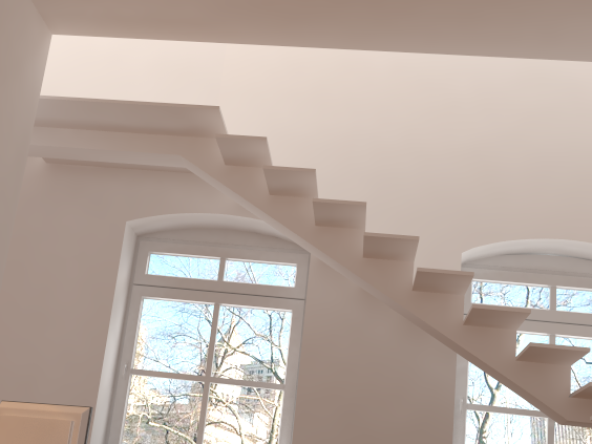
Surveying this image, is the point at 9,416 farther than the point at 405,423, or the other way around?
the point at 405,423

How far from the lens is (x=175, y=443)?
8014mm

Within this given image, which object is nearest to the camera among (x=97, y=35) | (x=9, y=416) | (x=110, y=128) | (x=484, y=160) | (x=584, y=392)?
(x=9, y=416)

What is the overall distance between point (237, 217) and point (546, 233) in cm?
206

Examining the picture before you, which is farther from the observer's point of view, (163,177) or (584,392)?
(163,177)

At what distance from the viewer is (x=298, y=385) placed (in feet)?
19.7

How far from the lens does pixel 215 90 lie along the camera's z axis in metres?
6.71

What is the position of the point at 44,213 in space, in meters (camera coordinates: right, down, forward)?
(-1.78, -0.06, 6.49)

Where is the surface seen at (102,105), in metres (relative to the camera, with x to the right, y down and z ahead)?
(-1.16, -0.70, 5.53)

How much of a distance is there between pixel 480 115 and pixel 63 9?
2936 mm

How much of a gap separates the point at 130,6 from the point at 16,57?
2.26 ft

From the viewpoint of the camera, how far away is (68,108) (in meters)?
5.63

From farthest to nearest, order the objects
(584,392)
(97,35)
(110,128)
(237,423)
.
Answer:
(237,423) → (110,128) → (97,35) → (584,392)

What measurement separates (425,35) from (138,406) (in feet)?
14.8

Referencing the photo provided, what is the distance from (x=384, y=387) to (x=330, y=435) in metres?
0.46

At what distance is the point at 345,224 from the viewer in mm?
5547

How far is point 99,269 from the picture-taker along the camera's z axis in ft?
20.8

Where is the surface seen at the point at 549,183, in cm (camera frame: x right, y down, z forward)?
(169, -26, 634)

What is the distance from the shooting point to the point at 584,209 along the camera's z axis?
6274 millimetres

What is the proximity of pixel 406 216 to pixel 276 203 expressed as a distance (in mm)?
1070

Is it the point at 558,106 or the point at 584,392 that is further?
the point at 558,106

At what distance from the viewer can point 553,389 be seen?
207 inches

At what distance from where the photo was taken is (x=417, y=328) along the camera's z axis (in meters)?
6.09
